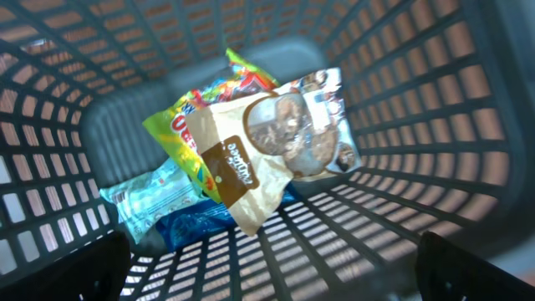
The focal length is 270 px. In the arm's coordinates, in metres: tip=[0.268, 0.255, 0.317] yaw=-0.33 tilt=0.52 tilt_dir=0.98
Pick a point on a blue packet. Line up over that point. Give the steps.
Blue packet: pixel (205, 218)
Where the gripper would land: (238, 187)
Offset right in the image ≈ -0.041 m
Offset up in the image ≈ -0.044 m
Image right, in the arm's axes = (cos(yaw), sin(yaw)) = (cos(-0.33), sin(-0.33)) = (0.946, -0.324)
Image up, in the arm's axes = (-sin(yaw), cos(yaw)) = (0.324, 0.946)
Move = offset right × image right + offset up × image up = -0.041 × (0.946, -0.324) + (-0.044) × (0.324, 0.946) = (-0.053, -0.028) m
Goal = tip + move = (0.268, 0.255) + (-0.053, -0.028) = (0.215, 0.227) m
Length of the move = √((-0.053)² + (-0.028)²) = 0.060 m
Lined up before the move (within 0.02 m)? 0.060 ≥ 0.02, so no
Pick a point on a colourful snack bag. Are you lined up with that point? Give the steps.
Colourful snack bag: pixel (242, 79)
Where the gripper would land: (238, 187)
Offset right in the image ≈ 0.005 m
Offset up in the image ≈ 0.142 m
Image right, in the arm's axes = (cos(yaw), sin(yaw)) = (cos(-0.33), sin(-0.33)) = (0.946, -0.324)
Image up, in the arm's axes = (-sin(yaw), cos(yaw)) = (0.324, 0.946)
Move = offset right × image right + offset up × image up = 0.005 × (0.946, -0.324) + 0.142 × (0.324, 0.946) = (0.051, 0.133) m
Goal = tip + move = (0.268, 0.255) + (0.051, 0.133) = (0.319, 0.388) m
Length of the move = √(0.051² + 0.133²) = 0.142 m
Lined up (within 0.02 m)? 0.142 ≥ 0.02, so no
